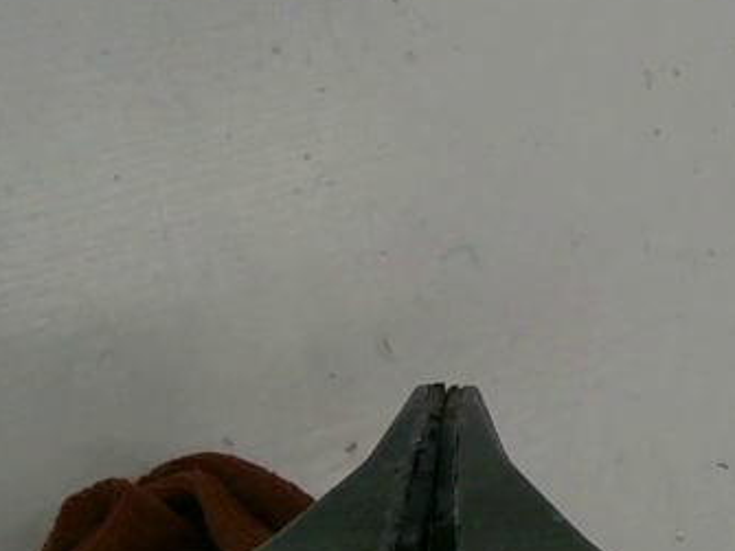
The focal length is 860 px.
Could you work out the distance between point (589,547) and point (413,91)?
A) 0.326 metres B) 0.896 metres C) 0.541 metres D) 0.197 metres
D
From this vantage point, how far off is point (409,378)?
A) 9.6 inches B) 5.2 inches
A
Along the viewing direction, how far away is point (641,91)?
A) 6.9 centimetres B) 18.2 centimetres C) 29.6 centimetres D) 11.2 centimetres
C
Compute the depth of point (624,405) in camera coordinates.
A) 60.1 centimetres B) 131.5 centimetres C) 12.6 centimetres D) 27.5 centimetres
D
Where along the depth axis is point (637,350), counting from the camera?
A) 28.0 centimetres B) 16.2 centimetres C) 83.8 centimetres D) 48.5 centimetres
A
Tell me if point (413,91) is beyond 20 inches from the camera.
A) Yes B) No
B
